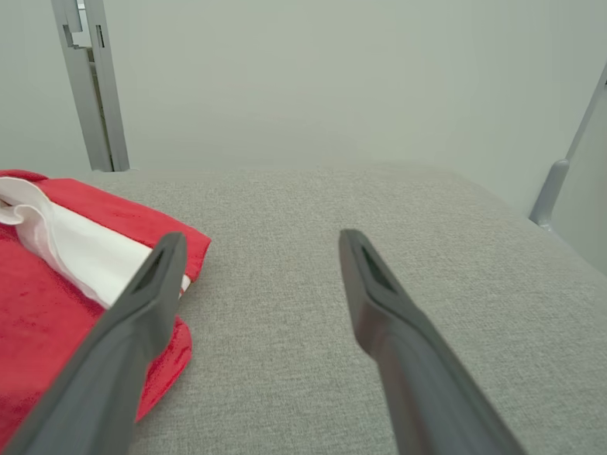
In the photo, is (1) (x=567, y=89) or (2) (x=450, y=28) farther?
(1) (x=567, y=89)

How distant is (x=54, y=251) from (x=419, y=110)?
0.76 metres

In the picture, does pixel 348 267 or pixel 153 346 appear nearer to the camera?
pixel 153 346

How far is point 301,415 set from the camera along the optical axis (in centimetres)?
21.1

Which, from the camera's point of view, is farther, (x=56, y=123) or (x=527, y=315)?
(x=56, y=123)

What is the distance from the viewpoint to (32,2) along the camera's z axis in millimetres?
535

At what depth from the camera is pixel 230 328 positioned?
24.8 centimetres

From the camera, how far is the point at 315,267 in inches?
12.14

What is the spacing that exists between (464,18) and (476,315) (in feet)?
2.10

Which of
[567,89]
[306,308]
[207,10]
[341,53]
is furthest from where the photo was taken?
[567,89]

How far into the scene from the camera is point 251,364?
0.23m

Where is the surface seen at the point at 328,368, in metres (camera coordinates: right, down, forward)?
(0.014, 0.084, 0.236)

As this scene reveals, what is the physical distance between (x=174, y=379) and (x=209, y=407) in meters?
0.02

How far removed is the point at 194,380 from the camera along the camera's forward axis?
215mm

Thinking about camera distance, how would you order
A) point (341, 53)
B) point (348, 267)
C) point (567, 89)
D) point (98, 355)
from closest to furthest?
point (98, 355), point (348, 267), point (341, 53), point (567, 89)

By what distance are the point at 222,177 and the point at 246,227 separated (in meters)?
0.11

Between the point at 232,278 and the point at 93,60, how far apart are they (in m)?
0.57

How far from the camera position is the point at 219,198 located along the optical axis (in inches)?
15.16

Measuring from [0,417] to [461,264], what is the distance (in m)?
0.33

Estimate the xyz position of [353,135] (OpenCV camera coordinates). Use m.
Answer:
(0.101, -0.188, 0.799)

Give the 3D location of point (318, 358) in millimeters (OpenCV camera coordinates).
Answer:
(8, 80, 240)

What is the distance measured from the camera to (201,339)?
0.24 m

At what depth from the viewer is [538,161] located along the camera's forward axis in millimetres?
941
